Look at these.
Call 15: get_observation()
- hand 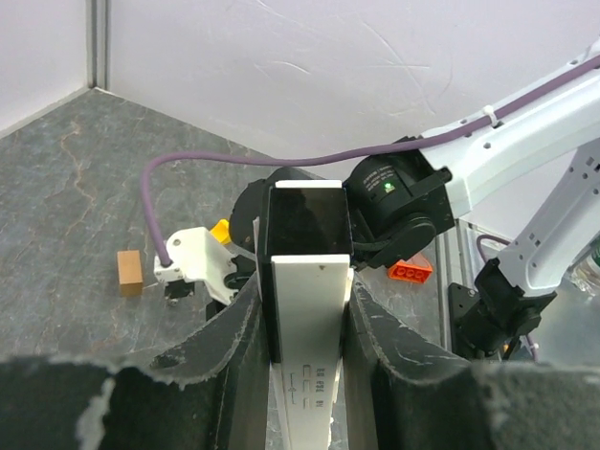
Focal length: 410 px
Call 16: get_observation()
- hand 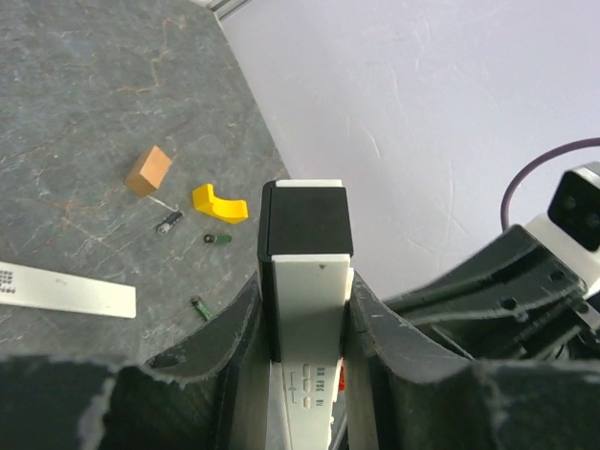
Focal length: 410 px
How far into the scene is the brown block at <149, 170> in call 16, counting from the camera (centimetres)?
41.7

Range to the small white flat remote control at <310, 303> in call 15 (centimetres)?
11.0

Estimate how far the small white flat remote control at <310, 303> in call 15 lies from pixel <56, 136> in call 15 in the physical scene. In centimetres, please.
68.4

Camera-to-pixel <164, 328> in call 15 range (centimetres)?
47.1

